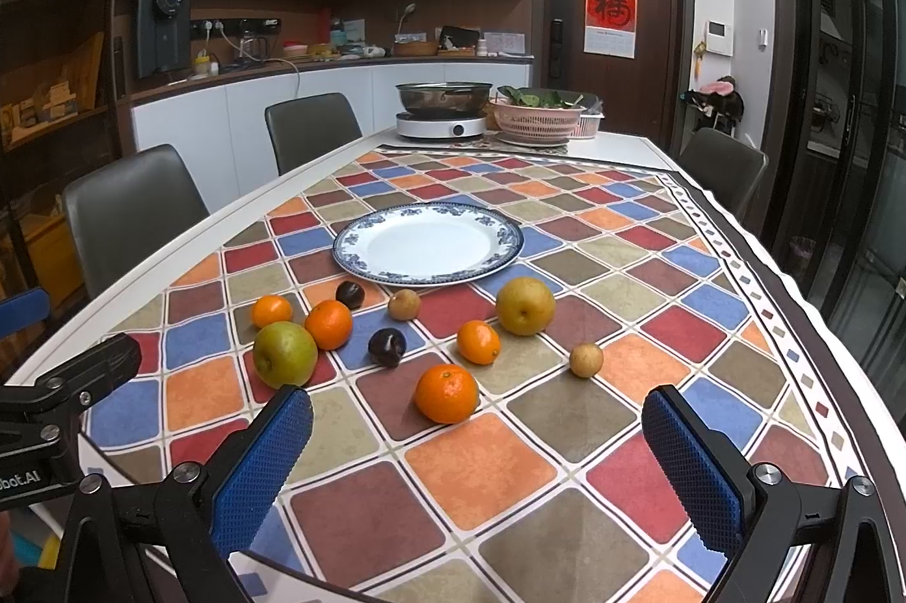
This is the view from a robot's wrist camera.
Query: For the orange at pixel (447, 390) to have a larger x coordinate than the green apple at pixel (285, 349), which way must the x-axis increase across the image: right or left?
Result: right
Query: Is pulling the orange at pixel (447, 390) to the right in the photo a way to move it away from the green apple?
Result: yes
